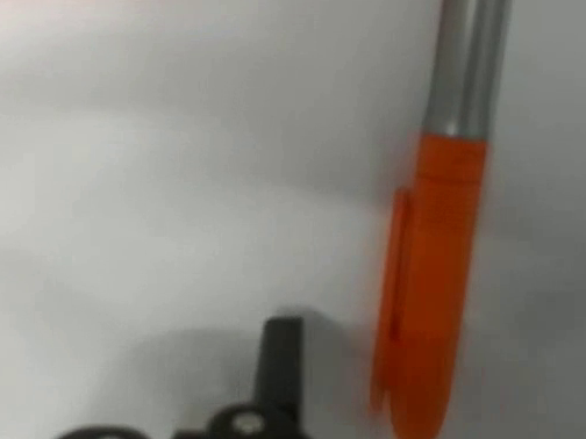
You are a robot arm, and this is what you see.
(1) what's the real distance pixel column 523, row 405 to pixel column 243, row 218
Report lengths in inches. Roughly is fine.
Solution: I'd say 3in.
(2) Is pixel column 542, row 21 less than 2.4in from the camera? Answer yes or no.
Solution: No
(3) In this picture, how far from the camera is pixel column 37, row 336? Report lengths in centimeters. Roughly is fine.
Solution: Its depth is about 16cm.
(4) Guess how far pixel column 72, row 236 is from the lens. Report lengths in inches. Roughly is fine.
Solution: Around 6in.
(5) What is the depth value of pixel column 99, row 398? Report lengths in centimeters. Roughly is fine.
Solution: 16cm, roughly.
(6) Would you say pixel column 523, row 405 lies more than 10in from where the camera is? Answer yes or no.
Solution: No
